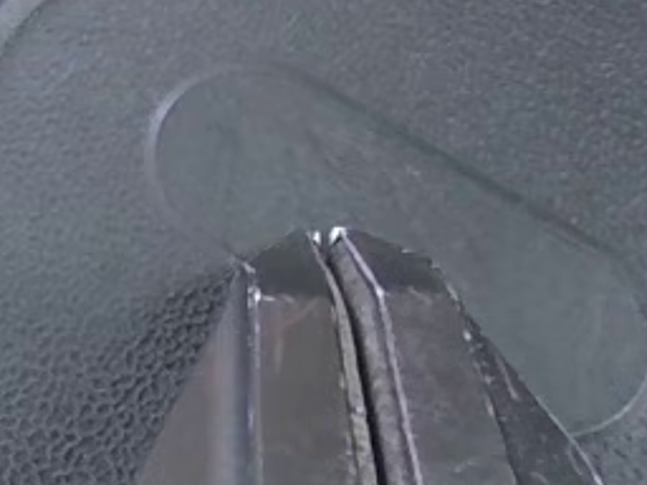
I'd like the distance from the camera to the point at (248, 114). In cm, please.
11.7 cm.

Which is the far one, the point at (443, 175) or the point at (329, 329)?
The point at (443, 175).

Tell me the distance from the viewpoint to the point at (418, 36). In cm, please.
12.3 cm.

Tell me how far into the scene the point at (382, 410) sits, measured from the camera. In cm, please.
6.8 cm.

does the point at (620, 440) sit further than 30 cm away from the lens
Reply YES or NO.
NO.

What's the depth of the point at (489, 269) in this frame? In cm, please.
11.2 cm.

